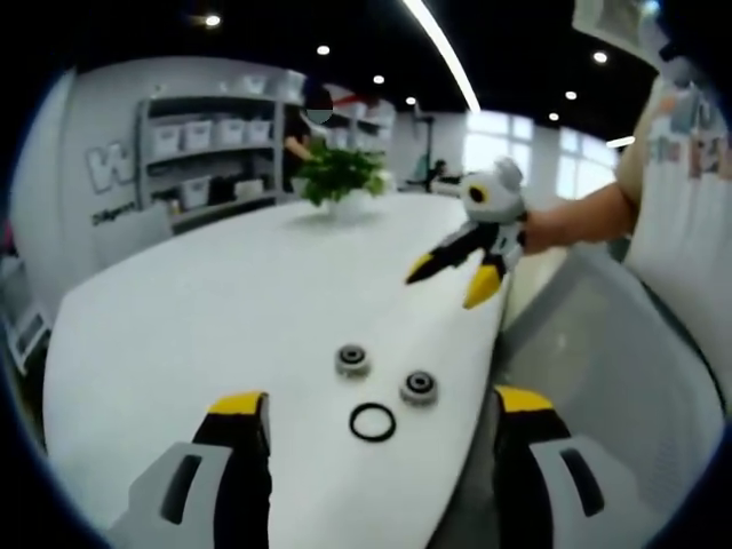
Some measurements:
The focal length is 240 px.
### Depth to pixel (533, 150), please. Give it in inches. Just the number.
144.0

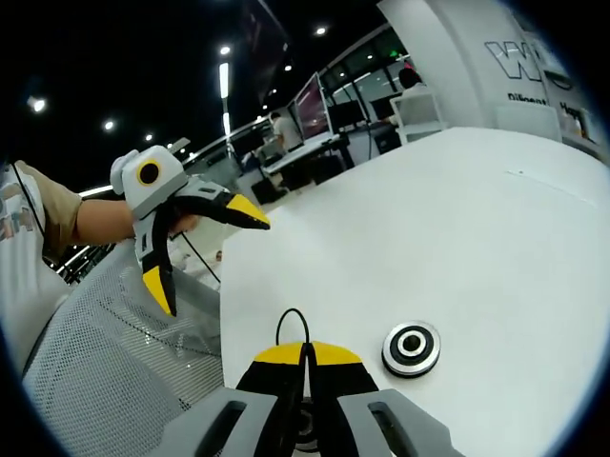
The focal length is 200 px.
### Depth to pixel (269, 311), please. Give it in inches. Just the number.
8.8

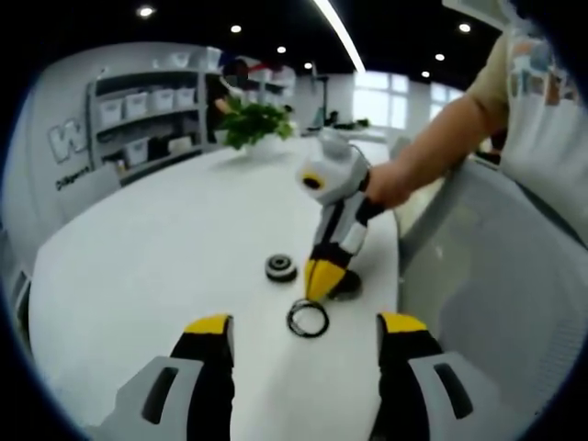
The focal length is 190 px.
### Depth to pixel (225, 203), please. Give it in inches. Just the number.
18.2

